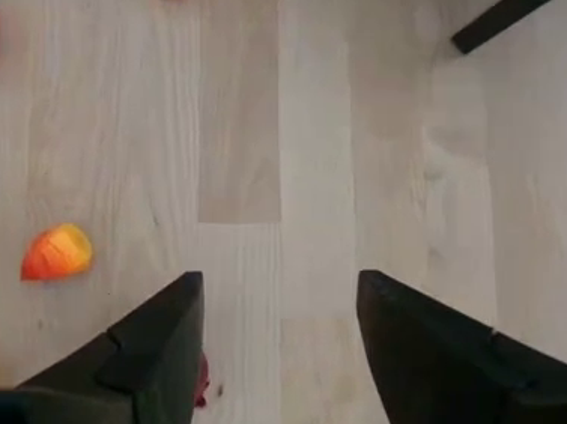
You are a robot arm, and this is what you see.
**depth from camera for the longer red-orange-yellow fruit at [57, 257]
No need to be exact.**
24 cm.

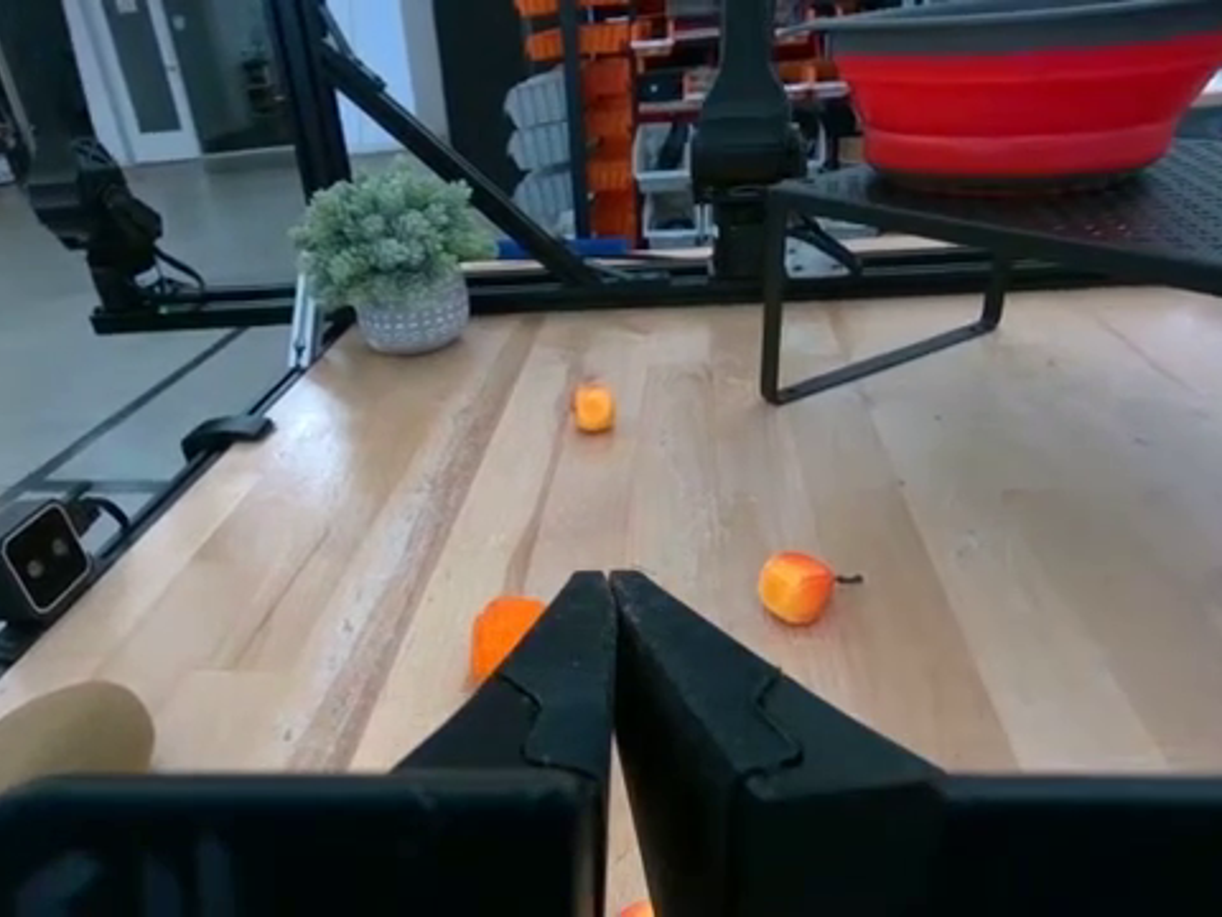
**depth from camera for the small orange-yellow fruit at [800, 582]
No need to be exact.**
34 cm.

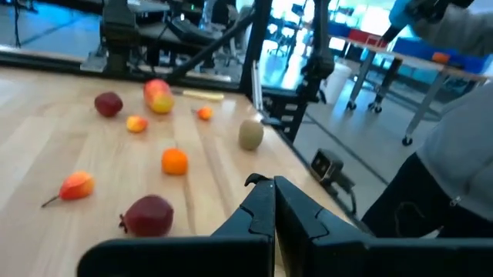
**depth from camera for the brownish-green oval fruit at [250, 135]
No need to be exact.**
48 cm.

